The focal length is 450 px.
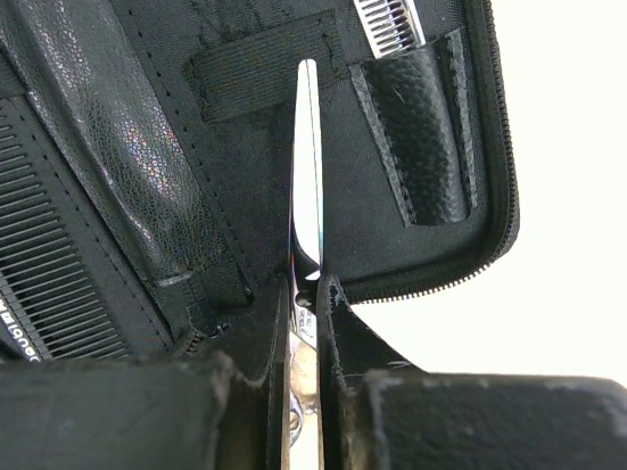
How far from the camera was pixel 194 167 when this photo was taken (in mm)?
129

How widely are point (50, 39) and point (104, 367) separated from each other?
0.11 metres

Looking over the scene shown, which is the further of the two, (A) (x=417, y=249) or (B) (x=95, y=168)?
(A) (x=417, y=249)

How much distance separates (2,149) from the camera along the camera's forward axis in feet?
0.38

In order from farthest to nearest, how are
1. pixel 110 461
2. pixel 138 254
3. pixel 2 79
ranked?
pixel 138 254
pixel 2 79
pixel 110 461

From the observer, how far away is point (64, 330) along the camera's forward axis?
0.14 m

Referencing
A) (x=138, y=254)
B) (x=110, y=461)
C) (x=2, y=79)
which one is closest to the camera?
(x=110, y=461)

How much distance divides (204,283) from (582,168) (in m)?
0.13

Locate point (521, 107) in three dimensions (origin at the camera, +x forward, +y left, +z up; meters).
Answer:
(0.139, -0.065, 0.040)

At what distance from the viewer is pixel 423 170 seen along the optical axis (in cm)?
13.2

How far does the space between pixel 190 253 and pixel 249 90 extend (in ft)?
0.18

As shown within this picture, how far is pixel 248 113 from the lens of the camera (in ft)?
0.40

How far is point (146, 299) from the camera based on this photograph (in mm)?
145

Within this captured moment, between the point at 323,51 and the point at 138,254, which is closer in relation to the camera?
the point at 323,51

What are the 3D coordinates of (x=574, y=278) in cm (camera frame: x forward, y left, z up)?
(17.1, -9.9, -1.6)

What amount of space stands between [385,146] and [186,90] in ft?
0.19

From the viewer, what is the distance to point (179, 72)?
117 mm

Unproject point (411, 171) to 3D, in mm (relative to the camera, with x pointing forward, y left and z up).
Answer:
(133, -29, 19)

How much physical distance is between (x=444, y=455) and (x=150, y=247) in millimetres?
123

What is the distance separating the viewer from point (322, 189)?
13.6 cm

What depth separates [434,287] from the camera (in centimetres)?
14.7

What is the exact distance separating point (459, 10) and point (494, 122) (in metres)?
0.03

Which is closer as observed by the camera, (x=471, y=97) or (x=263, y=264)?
(x=471, y=97)
